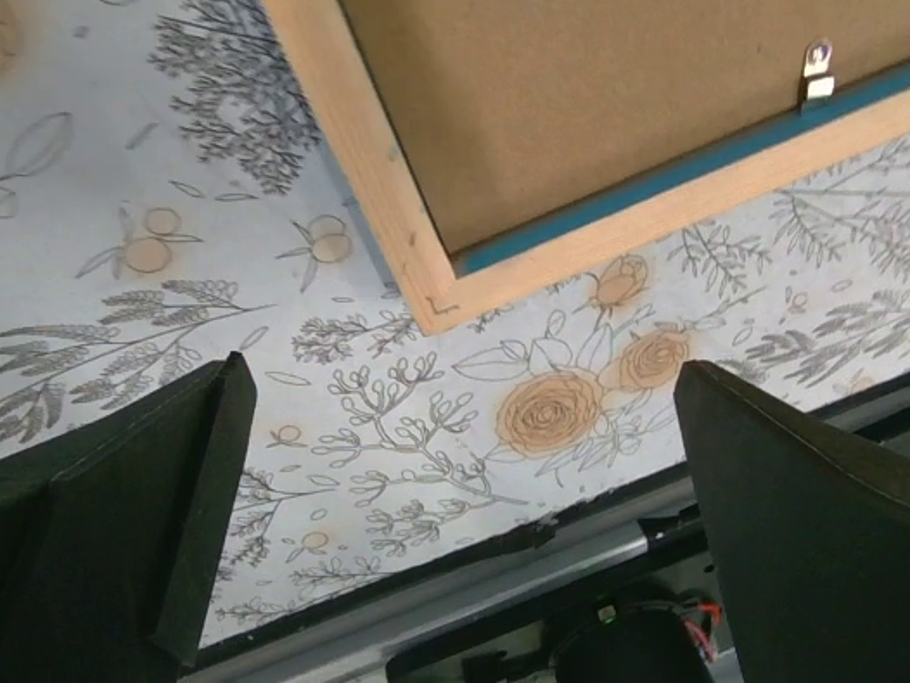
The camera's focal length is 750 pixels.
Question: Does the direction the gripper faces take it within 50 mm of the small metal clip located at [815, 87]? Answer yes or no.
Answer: No

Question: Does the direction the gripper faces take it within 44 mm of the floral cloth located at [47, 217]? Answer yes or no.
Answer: No

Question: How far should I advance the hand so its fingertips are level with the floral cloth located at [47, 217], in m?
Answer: ~0.046 m

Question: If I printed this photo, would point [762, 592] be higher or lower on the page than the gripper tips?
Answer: Lower

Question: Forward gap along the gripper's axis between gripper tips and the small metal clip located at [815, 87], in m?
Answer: ~0.089 m

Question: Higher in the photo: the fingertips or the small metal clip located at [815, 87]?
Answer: The small metal clip located at [815, 87]

